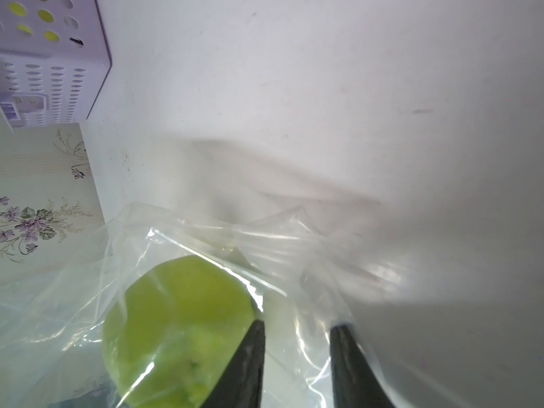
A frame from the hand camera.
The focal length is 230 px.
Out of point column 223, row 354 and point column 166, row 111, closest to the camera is point column 223, row 354.
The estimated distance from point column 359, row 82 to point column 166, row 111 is 14 centimeters.
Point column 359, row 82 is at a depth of 6 centimeters.
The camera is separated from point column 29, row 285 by 52 centimeters.
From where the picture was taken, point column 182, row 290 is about 11 centimeters away.
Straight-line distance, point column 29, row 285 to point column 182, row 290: 62 centimeters.
